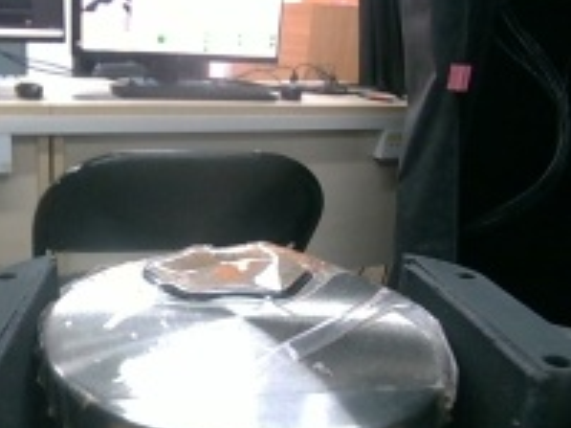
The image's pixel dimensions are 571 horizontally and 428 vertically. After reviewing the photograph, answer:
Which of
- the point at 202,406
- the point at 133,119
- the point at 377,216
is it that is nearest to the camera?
the point at 202,406

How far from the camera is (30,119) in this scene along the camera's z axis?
1357mm

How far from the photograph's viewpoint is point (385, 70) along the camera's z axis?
212.5 centimetres

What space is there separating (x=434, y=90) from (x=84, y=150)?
816mm

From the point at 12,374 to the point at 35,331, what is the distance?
0.010 meters

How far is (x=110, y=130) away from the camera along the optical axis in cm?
145.9

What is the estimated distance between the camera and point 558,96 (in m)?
1.449

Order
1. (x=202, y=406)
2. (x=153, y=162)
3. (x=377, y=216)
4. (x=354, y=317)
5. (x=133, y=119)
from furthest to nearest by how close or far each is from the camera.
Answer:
(x=377, y=216) → (x=133, y=119) → (x=153, y=162) → (x=354, y=317) → (x=202, y=406)

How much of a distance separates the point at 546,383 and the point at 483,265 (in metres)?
1.579

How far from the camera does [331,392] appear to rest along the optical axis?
0.237 feet

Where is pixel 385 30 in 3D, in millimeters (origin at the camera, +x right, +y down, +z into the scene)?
(299, -571, 2093)

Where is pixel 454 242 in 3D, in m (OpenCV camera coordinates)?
(0.389, 0.072, 1.571)

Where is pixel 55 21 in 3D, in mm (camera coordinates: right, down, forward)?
(-624, -526, 1655)

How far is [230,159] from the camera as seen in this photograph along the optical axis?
93.1cm

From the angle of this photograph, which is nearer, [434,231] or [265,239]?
[265,239]

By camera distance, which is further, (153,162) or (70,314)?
(153,162)

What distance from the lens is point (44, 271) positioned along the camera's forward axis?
3.63 inches

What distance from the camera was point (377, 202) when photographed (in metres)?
1.935

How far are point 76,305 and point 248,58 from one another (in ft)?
6.103

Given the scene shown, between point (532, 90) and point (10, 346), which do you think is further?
point (532, 90)

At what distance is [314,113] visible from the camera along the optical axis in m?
1.735

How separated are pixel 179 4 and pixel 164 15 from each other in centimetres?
5.0
